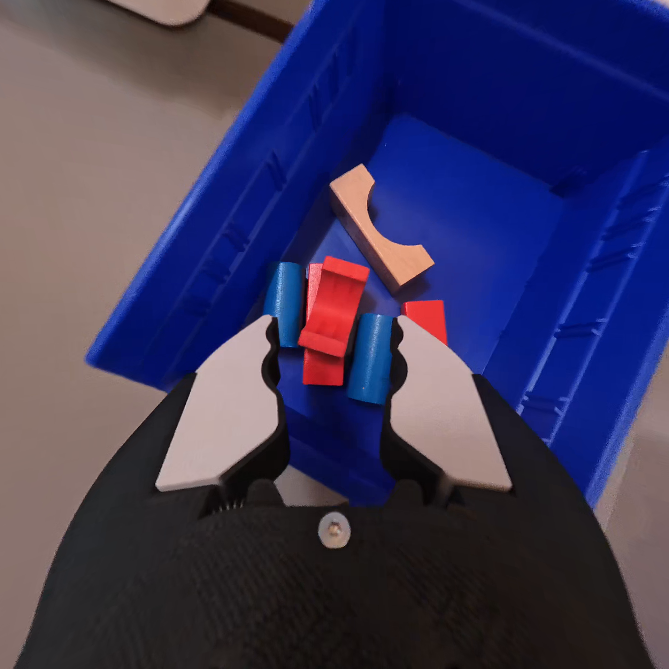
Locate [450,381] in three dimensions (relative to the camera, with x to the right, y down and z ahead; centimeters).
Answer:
(3.6, 1.5, 8.8)

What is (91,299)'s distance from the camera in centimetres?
22.7

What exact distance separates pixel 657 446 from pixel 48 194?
0.553m

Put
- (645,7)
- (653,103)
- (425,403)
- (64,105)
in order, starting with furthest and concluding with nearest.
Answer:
(64,105) > (653,103) > (645,7) > (425,403)

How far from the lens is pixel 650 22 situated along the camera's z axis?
0.138 meters

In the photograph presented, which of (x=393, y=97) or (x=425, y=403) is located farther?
(x=393, y=97)

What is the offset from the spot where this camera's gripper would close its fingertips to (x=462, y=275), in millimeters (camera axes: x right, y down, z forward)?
(102, -40, 81)

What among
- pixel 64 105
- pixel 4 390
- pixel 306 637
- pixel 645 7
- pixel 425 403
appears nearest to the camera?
pixel 306 637

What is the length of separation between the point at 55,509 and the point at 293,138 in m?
0.311

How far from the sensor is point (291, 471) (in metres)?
0.213

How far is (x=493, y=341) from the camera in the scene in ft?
0.722

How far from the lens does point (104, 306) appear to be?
22.6cm

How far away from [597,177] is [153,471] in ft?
1.036

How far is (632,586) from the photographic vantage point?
0.224 m

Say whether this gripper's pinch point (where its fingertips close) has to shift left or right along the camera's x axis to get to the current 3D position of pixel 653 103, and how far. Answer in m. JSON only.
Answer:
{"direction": "right", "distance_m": 0.184}

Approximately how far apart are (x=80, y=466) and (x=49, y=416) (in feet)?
0.151

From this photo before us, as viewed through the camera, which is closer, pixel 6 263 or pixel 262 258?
pixel 262 258

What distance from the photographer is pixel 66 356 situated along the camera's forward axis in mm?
222

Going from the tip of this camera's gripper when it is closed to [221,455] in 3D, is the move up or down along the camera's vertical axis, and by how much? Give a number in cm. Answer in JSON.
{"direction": "down", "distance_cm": 3.6}

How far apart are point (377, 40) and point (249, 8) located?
154mm

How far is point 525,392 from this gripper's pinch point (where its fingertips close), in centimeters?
12.4

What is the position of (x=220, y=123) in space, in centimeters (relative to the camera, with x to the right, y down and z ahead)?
(-9.8, -18.2, 24.2)

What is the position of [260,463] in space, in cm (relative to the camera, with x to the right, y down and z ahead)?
(-1.8, 3.1, 6.8)

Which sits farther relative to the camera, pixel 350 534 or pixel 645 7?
pixel 645 7

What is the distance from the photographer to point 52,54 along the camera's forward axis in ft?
0.814

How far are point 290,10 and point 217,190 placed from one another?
25.2 cm

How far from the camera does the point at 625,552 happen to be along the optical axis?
226 millimetres
